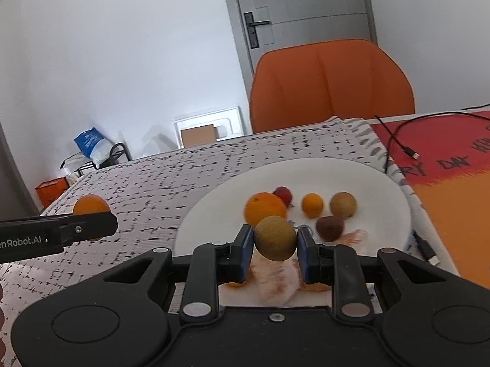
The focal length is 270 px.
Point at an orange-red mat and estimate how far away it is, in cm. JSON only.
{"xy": [487, 211], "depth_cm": 22.2}
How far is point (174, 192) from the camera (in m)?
0.379
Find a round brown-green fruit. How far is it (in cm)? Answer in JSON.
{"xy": [275, 238], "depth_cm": 12.4}
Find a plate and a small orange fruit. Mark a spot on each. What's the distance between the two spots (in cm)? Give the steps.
Plate: pixel (378, 182), depth: about 24.6 cm
Small orange fruit: pixel (312, 205), depth: about 26.0 cm
Offset across the image: about 6.6 cm
Depth offset = 26.0 - 24.6 = 1.4 cm
Distance = sqrt(offset across the image^2 + depth offset^2) = sqrt(6.6^2 + 1.4^2) = 6.7 cm
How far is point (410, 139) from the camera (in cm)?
40.2
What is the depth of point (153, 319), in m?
0.049
